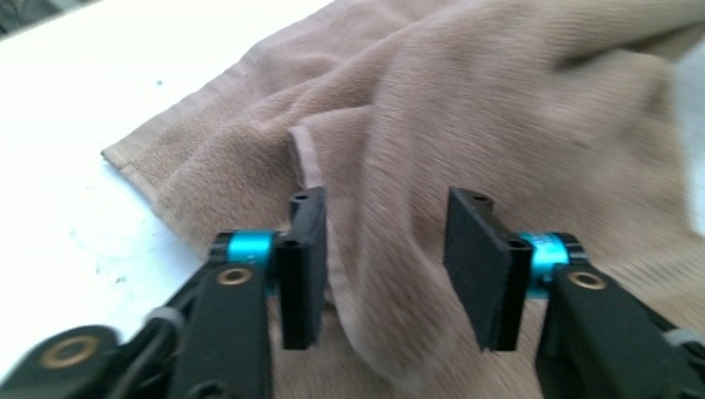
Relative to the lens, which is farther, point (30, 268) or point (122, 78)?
point (122, 78)

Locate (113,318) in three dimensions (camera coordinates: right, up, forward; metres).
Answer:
(-0.113, -0.056, 0.169)

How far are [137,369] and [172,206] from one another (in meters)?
0.130

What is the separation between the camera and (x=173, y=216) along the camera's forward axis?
172 millimetres

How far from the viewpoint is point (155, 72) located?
259mm

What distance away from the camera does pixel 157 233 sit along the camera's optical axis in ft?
0.630

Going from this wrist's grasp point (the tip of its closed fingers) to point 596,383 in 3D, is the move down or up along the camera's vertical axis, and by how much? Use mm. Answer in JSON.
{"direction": "down", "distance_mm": 20}

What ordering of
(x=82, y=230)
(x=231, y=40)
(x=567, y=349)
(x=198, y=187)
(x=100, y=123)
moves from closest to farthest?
(x=567, y=349) < (x=198, y=187) < (x=82, y=230) < (x=100, y=123) < (x=231, y=40)

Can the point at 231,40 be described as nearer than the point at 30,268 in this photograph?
No

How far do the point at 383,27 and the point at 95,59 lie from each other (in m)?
0.217

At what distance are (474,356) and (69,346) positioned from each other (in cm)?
13.3

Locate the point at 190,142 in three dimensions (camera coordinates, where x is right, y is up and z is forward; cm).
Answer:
(-10.1, 3.6, 22.4)

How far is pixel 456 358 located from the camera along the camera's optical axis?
13.7cm

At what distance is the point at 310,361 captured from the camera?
157 mm

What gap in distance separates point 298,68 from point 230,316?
0.214 m

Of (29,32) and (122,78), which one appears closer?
(122,78)

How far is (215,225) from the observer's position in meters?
0.167

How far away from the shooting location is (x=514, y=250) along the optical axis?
74 mm

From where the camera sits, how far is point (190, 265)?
0.599ft

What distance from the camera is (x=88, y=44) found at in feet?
0.909

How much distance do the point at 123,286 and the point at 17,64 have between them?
21.6 cm

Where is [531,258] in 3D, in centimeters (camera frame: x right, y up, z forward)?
(3.7, -1.2, 7.4)

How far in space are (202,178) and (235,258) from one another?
10.5cm

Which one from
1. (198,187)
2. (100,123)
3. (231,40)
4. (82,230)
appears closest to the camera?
(198,187)

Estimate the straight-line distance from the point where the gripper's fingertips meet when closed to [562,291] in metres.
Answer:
0.056

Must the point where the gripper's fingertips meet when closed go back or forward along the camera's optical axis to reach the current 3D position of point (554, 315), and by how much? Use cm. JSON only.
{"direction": "back", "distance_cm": 4.5}

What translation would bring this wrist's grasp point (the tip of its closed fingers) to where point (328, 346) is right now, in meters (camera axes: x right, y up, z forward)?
(-0.020, -0.057, 0.045)
